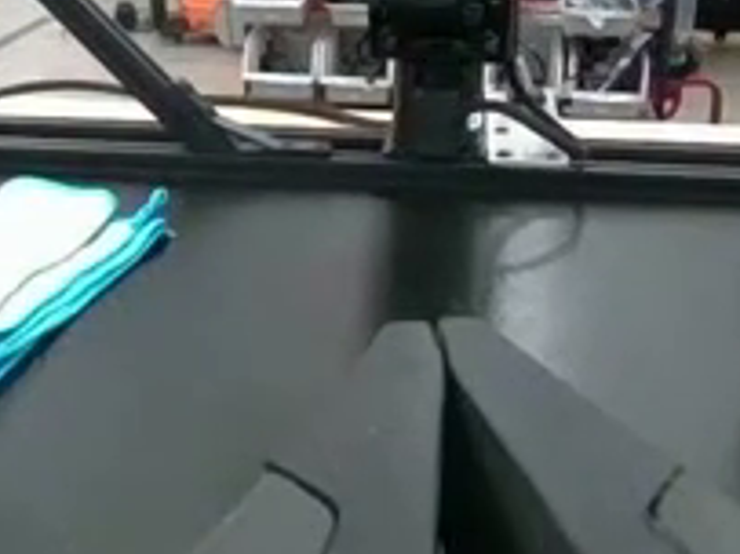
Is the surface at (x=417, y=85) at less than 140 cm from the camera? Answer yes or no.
yes
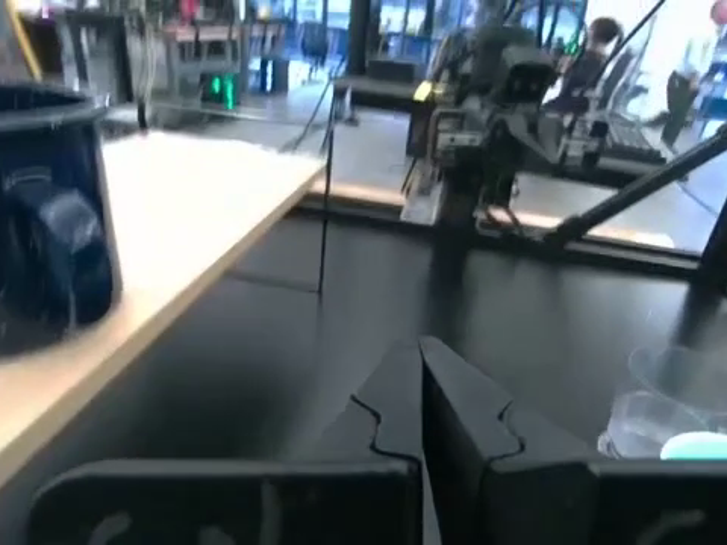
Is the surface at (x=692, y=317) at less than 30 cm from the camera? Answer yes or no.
no
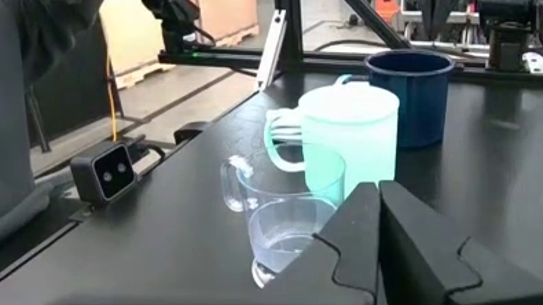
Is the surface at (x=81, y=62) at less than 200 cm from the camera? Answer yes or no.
no
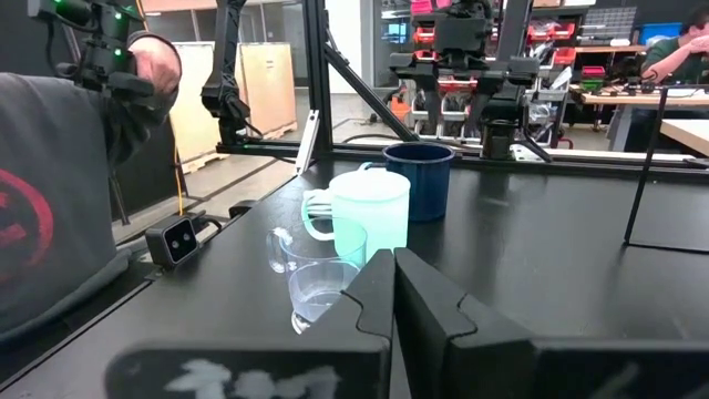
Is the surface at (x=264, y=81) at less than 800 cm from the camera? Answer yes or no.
yes
